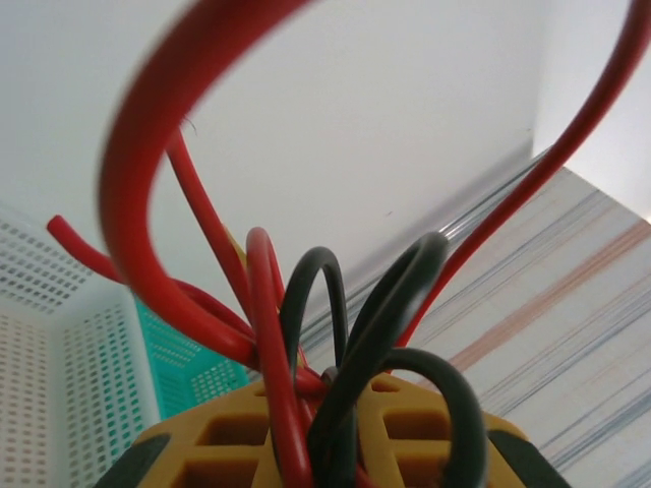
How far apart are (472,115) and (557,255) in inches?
13.81

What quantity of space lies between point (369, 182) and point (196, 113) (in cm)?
37.8

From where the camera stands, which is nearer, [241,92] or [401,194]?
[241,92]

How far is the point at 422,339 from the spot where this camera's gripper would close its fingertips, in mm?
816

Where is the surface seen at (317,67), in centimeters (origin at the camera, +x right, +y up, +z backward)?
(-0.5, 25.9, -58.8)

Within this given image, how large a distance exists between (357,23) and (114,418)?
0.598m

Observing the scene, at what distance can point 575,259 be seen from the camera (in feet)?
2.707

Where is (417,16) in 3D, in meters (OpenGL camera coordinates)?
(0.149, 0.349, -0.610)

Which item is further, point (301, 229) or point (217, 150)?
point (301, 229)

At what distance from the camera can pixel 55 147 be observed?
49.0cm

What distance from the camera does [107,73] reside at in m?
0.465

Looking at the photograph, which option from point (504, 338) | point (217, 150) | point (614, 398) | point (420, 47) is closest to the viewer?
point (217, 150)

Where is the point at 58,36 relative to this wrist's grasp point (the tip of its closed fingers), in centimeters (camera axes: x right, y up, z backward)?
(-28.4, 25.6, -32.9)

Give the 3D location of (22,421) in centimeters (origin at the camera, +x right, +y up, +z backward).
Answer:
(-30.8, -18.6, -40.5)

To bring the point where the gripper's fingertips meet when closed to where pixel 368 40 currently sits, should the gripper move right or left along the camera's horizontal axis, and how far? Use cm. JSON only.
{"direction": "right", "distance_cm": 7.1}

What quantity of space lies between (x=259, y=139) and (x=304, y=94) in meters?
0.098

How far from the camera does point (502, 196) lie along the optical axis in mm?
947

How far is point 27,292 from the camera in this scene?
485 mm

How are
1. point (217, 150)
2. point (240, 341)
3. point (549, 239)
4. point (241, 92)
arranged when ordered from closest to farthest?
point (240, 341)
point (241, 92)
point (217, 150)
point (549, 239)

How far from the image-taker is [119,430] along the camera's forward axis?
1.378ft

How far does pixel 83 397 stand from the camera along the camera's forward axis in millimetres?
451

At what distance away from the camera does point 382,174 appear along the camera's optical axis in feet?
2.643

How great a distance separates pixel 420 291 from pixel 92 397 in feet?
1.670

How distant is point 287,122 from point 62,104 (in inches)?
11.75

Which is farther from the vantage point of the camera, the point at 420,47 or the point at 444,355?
the point at 444,355

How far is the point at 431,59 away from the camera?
67.4 centimetres

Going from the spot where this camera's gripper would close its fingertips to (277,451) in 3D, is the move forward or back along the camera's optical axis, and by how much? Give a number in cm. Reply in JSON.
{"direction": "back", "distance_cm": 3.6}
